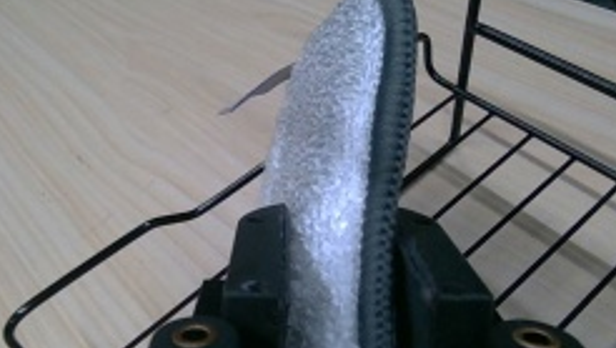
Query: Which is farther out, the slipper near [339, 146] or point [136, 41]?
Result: point [136, 41]
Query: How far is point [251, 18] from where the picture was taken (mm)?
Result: 347 mm
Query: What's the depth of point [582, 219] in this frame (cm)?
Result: 22.3 cm
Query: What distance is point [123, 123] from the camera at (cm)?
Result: 29.6 cm
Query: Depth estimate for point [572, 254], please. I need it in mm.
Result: 215 mm
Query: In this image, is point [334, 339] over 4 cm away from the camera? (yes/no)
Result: yes
